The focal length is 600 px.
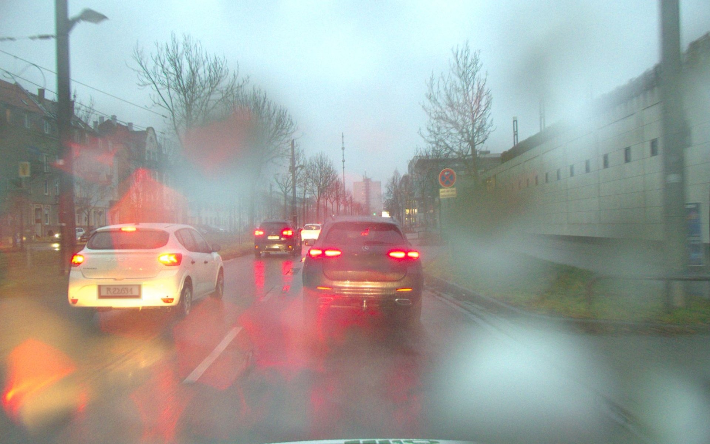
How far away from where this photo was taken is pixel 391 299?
8.33m

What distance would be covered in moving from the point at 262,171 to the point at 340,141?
1165 inches

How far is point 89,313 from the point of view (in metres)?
8.39

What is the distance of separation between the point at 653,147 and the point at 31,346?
70.9 feet

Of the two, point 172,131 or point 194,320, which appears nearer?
point 194,320

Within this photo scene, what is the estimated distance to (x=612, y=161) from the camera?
87.4 feet

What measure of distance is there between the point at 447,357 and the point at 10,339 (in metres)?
5.92

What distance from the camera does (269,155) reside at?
123 ft

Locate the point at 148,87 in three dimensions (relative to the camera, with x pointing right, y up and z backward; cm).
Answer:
(-826, 486, -2325)

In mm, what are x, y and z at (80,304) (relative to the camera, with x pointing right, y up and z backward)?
(-3967, -1162, -8446)

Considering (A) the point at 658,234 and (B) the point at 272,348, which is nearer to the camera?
(B) the point at 272,348

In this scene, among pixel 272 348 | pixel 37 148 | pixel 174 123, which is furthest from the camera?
pixel 174 123

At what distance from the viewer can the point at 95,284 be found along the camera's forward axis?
839 centimetres

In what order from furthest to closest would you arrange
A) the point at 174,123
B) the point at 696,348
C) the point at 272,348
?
the point at 174,123, the point at 272,348, the point at 696,348

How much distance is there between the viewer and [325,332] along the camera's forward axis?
822cm

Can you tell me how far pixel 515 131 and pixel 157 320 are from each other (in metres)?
13.7

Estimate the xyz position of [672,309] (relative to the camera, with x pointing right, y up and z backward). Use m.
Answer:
(4.19, -1.16, -8.02)

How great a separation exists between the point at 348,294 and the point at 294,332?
2.92 ft

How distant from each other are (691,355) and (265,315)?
5.14 metres

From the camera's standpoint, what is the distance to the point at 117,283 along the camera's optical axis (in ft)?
27.6

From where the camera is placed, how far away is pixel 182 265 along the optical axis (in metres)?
8.89

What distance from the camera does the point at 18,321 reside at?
8.54 metres

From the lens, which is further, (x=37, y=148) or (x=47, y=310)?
(x=37, y=148)
